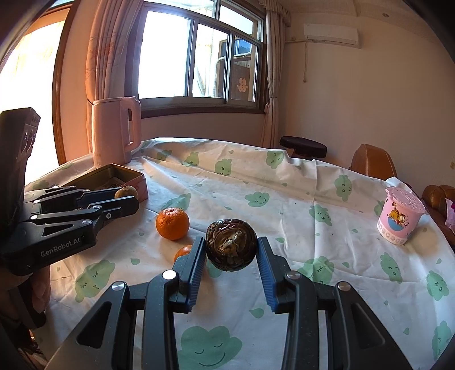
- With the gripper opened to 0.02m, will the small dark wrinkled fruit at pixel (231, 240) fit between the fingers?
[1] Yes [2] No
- 2
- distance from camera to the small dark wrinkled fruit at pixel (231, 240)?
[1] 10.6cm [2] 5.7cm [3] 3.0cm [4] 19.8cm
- 1
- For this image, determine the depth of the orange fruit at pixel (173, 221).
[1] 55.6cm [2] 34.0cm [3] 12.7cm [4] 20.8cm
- 4
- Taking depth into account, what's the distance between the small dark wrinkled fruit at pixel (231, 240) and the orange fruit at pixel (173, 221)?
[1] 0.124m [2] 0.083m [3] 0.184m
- 1
